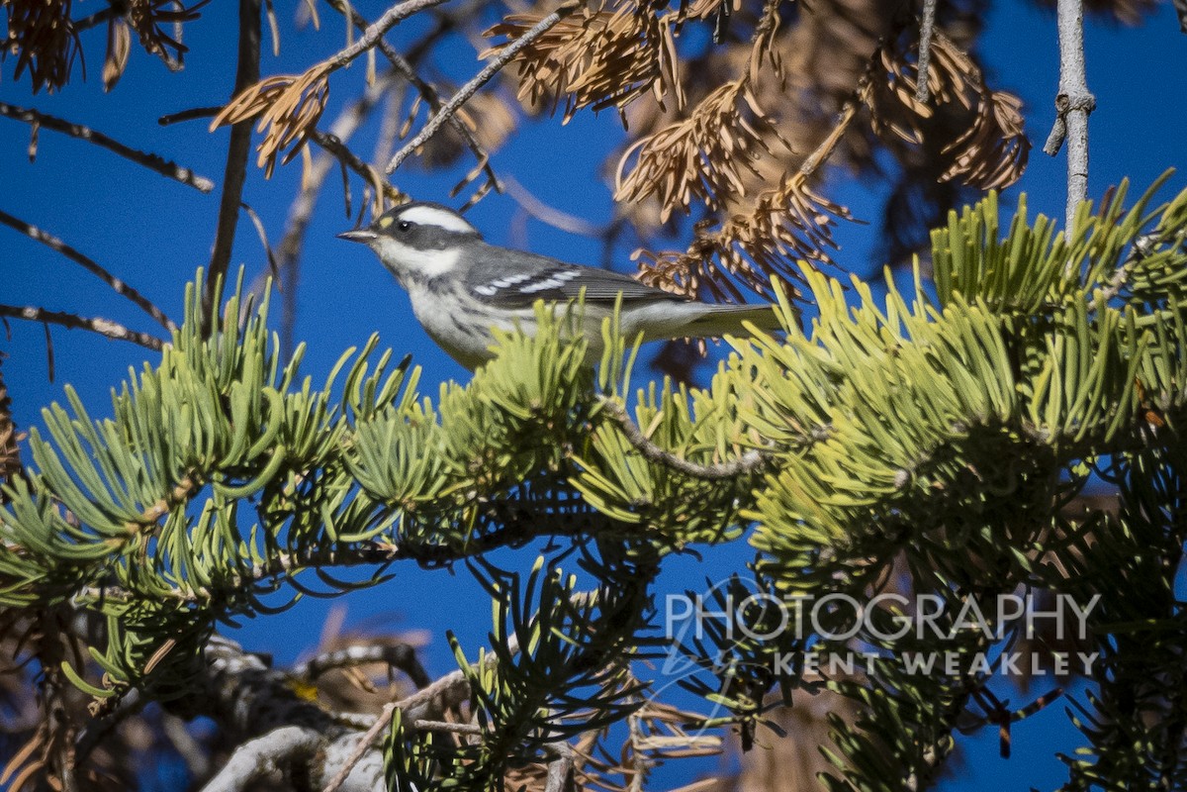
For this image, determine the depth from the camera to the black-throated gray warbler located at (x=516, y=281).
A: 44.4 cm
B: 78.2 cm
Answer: A
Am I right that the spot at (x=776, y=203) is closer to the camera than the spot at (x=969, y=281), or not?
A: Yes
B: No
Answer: B
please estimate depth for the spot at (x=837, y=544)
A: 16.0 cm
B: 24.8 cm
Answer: B
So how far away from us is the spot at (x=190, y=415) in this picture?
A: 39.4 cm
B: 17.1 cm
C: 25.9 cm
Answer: C
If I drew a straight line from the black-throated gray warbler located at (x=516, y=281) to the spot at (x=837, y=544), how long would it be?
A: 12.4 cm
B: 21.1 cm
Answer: B
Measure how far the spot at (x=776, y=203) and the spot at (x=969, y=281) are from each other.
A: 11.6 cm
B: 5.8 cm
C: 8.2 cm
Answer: A
